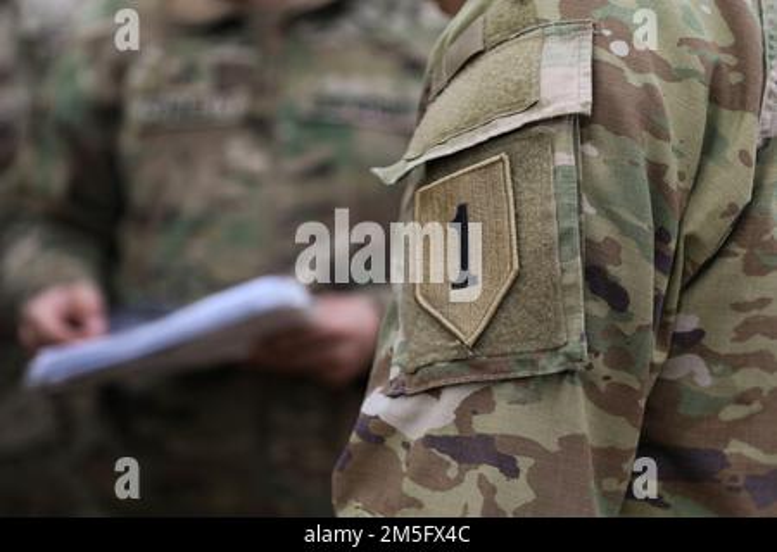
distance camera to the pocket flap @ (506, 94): 102.5 centimetres
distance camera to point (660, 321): 103.4 centimetres
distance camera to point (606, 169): 100.2 centimetres
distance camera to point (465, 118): 103.8 centimetres
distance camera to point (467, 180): 102.9 centimetres
